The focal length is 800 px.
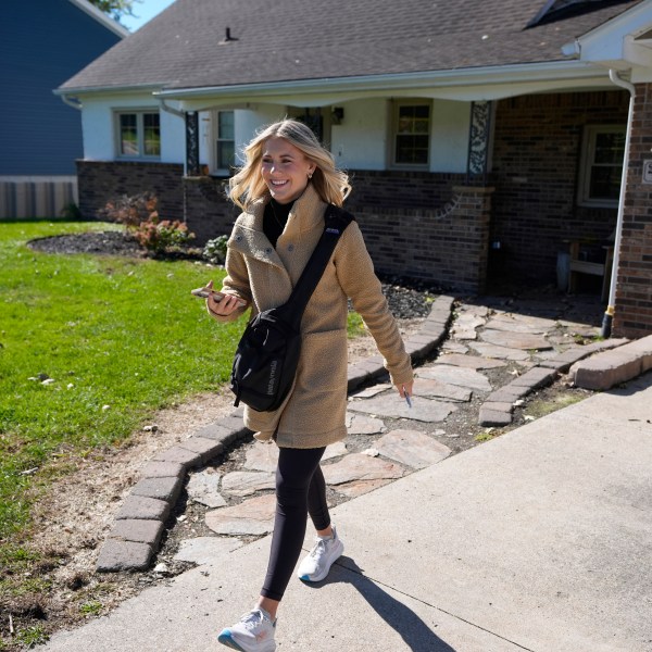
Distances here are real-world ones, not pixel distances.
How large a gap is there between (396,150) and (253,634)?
11691mm

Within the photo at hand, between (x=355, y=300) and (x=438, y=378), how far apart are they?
352cm

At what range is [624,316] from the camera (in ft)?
25.2

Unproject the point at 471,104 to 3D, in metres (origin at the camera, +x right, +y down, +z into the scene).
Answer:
(1.91, -2.91, 10.48)

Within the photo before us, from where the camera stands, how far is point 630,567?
3.46 metres

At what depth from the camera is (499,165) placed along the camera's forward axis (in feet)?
39.9

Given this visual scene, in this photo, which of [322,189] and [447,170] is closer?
[322,189]

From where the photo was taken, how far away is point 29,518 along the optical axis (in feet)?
12.7

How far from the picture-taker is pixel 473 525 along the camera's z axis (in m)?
3.85

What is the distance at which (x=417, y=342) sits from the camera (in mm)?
7258

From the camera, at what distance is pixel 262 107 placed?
1538 cm

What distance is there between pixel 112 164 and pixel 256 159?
52.8 feet

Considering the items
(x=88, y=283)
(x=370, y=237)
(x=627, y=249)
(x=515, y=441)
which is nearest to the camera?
(x=515, y=441)

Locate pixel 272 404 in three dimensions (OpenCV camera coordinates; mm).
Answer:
(-192, 282, 2844)

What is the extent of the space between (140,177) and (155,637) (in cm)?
1560

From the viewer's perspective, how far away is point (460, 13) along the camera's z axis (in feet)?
41.4

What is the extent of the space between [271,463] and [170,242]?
8201mm

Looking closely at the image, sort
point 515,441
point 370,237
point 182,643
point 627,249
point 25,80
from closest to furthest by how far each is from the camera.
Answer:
1. point 182,643
2. point 515,441
3. point 627,249
4. point 370,237
5. point 25,80

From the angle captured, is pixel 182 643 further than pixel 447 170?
No

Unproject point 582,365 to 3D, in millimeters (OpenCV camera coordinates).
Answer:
(1996, 308, 6180)

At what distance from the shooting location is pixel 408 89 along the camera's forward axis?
1084cm

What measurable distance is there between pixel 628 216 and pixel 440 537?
490 centimetres
